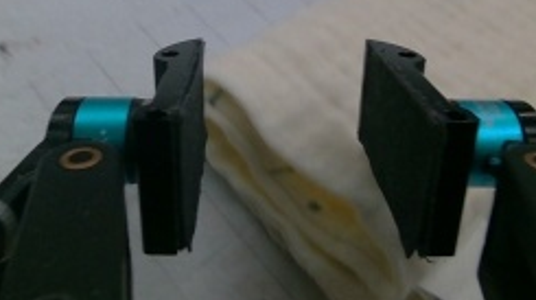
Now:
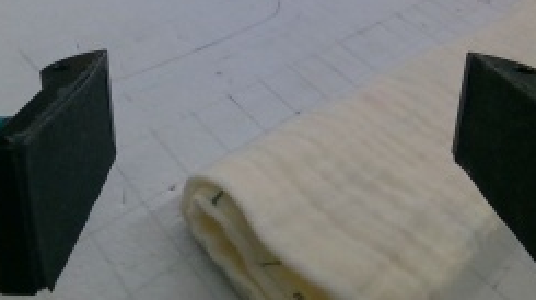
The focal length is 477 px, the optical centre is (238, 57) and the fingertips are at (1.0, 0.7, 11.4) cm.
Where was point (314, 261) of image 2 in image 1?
[334, 167]
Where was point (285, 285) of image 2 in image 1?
[298, 195]
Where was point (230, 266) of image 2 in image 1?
[233, 173]
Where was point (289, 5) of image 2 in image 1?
out of view
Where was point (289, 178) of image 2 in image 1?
[302, 72]
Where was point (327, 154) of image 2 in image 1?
[346, 45]
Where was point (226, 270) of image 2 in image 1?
[229, 178]
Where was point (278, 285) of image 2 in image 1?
[290, 195]
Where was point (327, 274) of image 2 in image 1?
[351, 181]
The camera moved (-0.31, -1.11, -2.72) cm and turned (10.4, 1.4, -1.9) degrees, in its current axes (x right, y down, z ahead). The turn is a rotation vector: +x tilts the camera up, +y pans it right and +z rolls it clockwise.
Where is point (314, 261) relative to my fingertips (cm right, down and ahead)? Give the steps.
In image 1: (334, 167)
Lens distortion: small
With the camera's turn undone = (334, 167) rotated by (-10.4, -1.4, 1.9) degrees = (322, 266)
Parallax in x = 322 - 314 = 8 px, too small to triangulate
Depth ≈ 12.6 cm
Right of the camera = (x - centre x) * depth / focal length = (314 - 238) * 12.6 / 477 = 2.0 cm
Down from the camera = (y - centre y) * depth / focal length = (261 - 57) * 12.6 / 477 = 5.4 cm
Offset = (right, down, depth) - fingertips = (2.0, 5.4, 12.6) - (1.0, 0.7, 11.4) = (1.0, 4.7, 1.2) cm
Is that point where the fingertips would close? no
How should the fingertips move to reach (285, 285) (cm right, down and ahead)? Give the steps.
In image 1: (298, 195)
Lens distortion: small, but the shift is too small to rely on once the turn is undone
Depth ≈ 13.0 cm
Right of the camera = (x - centre x) * depth / focal length = (285 - 238) * 13.0 / 477 = 1.3 cm
Down from the camera = (y - centre y) * depth / focal length = (285 - 57) * 13.0 / 477 = 6.2 cm
Offset = (right, down, depth) - fingertips = (1.3, 6.2, 13.0) - (1.0, 0.7, 11.4) = (0.3, 5.5, 1.6) cm
Is that point where the fingertips would close? no
